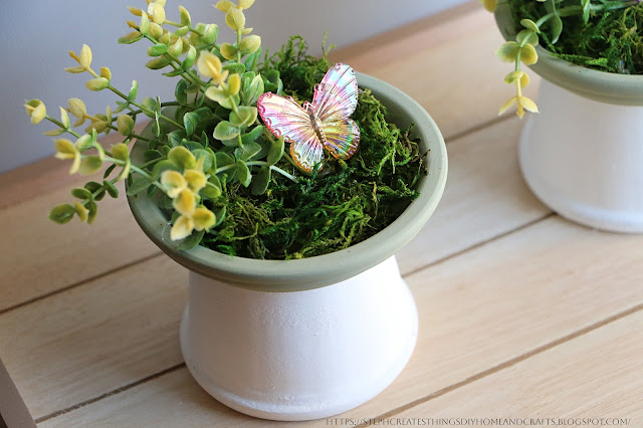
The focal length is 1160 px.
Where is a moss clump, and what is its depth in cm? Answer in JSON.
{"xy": [328, 190], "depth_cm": 47.0}
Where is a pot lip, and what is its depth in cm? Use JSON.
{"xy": [320, 262], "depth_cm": 44.5}
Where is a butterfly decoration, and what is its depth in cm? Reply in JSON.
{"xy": [316, 119], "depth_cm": 47.4}
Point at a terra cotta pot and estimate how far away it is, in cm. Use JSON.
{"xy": [303, 305], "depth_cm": 48.2}
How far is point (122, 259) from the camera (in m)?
0.59
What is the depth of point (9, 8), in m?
0.56
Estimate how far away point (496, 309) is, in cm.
55.5
